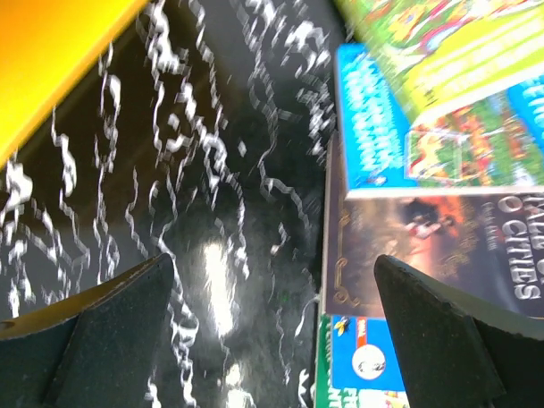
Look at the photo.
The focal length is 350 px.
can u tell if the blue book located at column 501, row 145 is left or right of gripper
From what I can see, right.
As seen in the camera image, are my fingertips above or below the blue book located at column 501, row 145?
In the camera image, the fingertips are below the blue book located at column 501, row 145.
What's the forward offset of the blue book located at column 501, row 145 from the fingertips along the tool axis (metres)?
That'd be 0.125 m.
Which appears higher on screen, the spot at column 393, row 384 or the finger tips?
In the picture, the finger tips appear higher than the spot at column 393, row 384.
